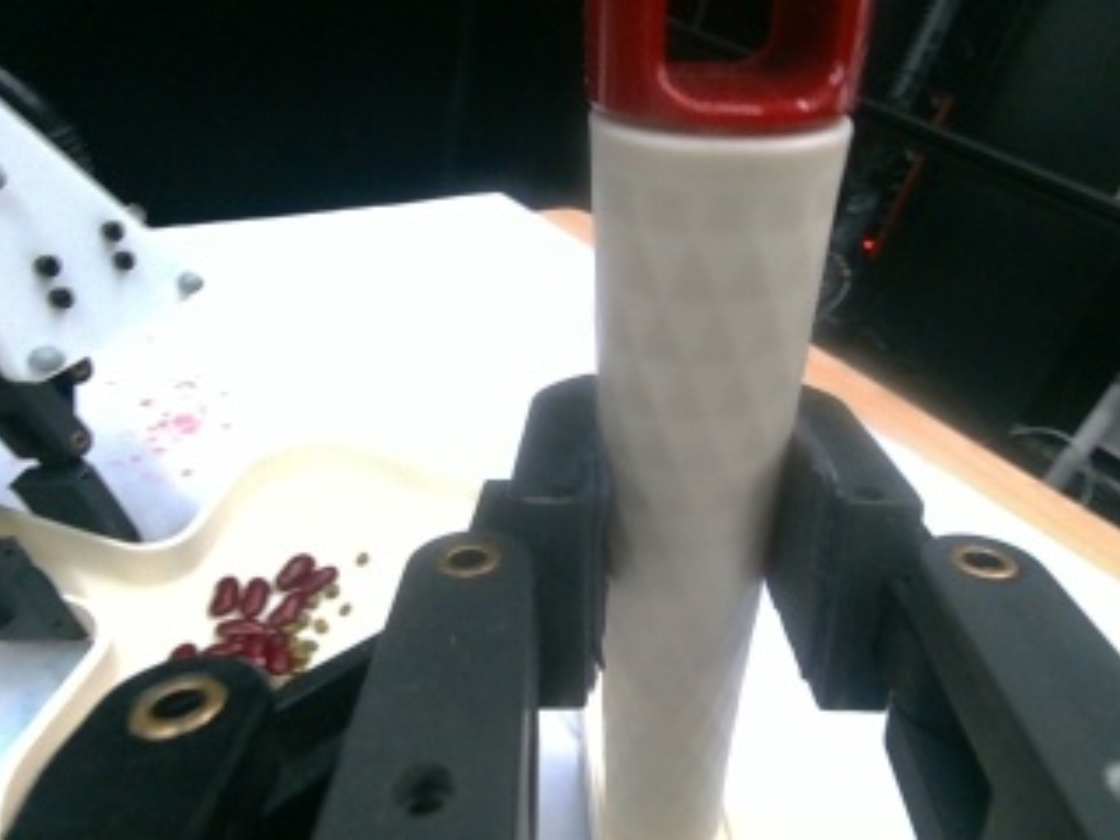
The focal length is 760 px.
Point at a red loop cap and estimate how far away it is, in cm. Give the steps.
Position in the image: (775, 92)
Edge pixels: (589, 66), (859, 66)
Apparent size = 859 - 589 = 270 px
Physical size ≈ 2.4 cm
Distance from the camera = focal length * physical size / apparent size = 760 * 2.4 / 270 = 6.8 cm
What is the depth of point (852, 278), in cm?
192.6
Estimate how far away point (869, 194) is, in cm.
184.8
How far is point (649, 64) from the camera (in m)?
0.07
